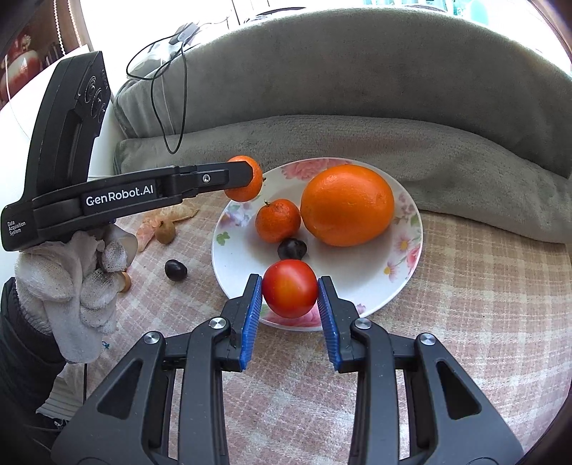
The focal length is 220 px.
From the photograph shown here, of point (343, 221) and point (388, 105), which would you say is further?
point (388, 105)

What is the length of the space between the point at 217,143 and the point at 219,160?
22mm

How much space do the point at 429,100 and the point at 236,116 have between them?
23.8cm

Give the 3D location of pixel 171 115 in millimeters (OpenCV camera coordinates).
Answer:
(-200, -191, 309)

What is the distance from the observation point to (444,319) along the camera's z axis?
12.8cm

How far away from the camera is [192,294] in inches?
7.74

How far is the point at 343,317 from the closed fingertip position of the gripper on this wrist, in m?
0.051

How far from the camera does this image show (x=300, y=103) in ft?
0.734

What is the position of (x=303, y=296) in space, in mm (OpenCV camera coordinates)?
(8, 36, 107)

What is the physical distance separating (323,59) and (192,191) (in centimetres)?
18.1

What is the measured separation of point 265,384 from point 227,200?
220 mm

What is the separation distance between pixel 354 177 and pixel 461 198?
12.3 centimetres

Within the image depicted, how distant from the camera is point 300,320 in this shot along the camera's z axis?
12.9 cm

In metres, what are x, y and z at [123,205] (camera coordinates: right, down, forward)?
(-0.070, -0.009, 0.074)

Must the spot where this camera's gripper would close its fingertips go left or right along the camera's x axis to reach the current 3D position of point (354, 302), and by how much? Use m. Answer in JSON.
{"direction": "right", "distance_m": 0.043}

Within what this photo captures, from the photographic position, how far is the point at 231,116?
0.272 metres

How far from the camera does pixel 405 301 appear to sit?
0.485 ft

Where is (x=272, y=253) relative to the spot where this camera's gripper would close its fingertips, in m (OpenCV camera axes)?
(-0.014, -0.012, 0.067)

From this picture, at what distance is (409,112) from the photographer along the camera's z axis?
0.176 meters

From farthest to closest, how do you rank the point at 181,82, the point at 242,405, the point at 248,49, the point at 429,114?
the point at 181,82 > the point at 248,49 > the point at 429,114 > the point at 242,405

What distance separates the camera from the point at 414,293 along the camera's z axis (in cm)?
15.0

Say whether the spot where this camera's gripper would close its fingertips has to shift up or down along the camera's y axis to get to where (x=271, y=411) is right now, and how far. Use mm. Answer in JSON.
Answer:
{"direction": "down", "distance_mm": 94}

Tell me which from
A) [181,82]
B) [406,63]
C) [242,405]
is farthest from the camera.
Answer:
[181,82]

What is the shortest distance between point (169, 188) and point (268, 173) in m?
0.154

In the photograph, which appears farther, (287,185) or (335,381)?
(287,185)

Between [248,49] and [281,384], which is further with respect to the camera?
[248,49]

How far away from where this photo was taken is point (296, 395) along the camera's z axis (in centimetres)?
12.1
